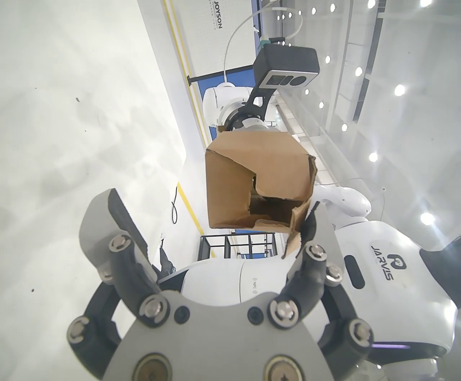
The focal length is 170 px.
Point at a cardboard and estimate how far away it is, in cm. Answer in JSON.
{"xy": [260, 175], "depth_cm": 12.2}
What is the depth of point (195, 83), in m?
2.635
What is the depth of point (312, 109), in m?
5.880
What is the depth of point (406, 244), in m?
0.340
